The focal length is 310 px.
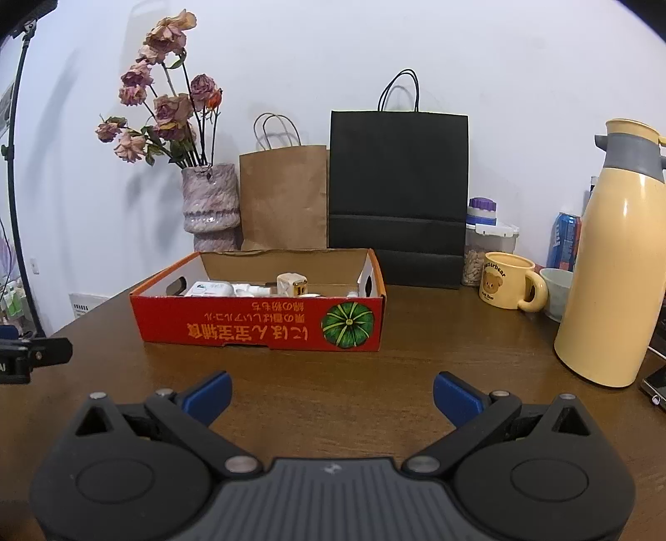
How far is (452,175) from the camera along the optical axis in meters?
0.482

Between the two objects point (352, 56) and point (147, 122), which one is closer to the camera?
point (352, 56)

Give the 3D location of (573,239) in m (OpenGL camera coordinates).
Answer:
(0.517, 0.130, -0.512)

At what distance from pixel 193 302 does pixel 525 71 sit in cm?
79.0

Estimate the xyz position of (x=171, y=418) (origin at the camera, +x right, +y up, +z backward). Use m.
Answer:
(-0.043, -0.031, -0.070)

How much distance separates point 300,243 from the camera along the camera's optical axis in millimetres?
626

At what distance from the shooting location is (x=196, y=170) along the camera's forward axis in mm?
553

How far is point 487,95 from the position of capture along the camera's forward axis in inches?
19.46

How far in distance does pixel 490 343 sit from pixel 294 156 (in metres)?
0.500

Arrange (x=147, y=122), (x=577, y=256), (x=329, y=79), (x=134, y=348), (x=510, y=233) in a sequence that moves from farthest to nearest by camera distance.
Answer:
1. (x=147, y=122)
2. (x=329, y=79)
3. (x=510, y=233)
4. (x=134, y=348)
5. (x=577, y=256)

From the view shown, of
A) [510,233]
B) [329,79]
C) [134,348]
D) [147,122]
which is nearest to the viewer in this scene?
[134,348]

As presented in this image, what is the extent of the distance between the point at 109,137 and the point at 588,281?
955mm

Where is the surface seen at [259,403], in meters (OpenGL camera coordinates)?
(-0.071, -0.098, -0.275)

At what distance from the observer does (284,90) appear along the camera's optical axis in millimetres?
575

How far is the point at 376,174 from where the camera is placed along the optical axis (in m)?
0.516

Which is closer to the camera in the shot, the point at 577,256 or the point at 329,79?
the point at 577,256

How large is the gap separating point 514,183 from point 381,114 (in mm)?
328

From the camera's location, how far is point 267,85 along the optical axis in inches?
22.64

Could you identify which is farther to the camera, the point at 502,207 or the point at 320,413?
the point at 502,207

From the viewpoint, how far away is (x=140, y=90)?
46.7 cm

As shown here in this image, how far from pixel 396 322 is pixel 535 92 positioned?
1.999ft

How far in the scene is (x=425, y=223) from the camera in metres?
0.524

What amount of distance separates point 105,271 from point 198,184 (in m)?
0.640
